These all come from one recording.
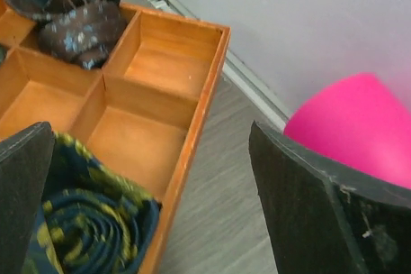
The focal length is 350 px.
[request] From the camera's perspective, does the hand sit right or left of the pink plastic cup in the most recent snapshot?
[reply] left
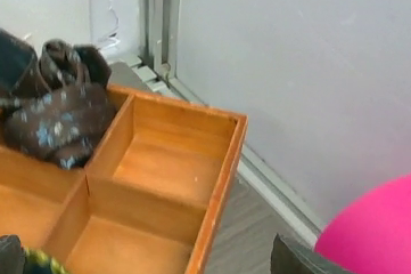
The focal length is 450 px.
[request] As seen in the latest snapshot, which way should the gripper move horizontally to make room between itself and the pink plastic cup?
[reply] left
